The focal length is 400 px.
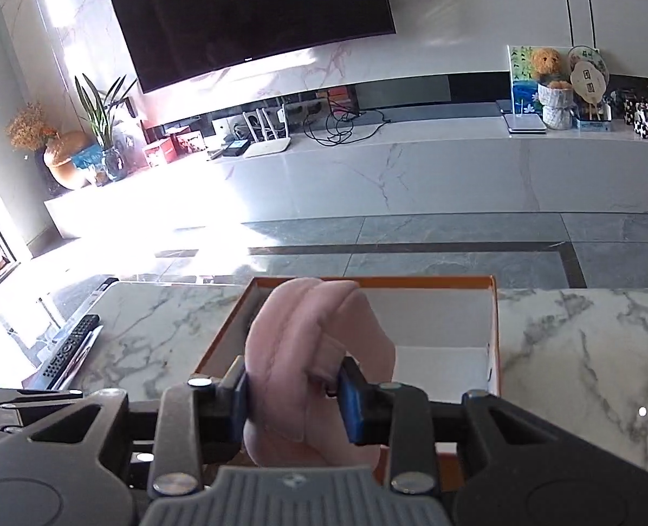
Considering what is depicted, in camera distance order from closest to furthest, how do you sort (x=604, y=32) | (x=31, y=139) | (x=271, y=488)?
(x=271, y=488) → (x=604, y=32) → (x=31, y=139)

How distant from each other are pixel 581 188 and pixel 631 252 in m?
0.322

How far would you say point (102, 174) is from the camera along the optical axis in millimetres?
1976

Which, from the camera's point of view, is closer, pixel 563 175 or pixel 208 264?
pixel 563 175

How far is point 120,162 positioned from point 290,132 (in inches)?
38.74

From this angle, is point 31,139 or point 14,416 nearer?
point 14,416

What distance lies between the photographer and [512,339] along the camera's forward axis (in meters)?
0.485

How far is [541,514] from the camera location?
4.6 centimetres

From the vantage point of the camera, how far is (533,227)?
53.09 inches

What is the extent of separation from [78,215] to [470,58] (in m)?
2.273

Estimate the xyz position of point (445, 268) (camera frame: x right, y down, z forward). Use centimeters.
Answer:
(39.5, 1.8, 128.7)

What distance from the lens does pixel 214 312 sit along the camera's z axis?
0.668 meters

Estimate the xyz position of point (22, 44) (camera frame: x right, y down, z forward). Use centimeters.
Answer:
(-191.0, -143.8, 179.4)

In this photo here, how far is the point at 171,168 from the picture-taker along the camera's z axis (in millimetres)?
1844

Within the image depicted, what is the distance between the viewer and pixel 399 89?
5.267 ft

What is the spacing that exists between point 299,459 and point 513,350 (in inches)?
17.10

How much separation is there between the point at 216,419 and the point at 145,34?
77.02 inches

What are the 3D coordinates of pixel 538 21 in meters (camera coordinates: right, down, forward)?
(0.834, -0.916, 1.190)

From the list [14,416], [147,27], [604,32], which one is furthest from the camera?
[147,27]

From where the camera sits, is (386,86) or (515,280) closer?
(515,280)

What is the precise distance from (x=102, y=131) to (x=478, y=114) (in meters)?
1.864

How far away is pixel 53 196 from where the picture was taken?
222.3cm

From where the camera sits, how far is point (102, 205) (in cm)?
203.5
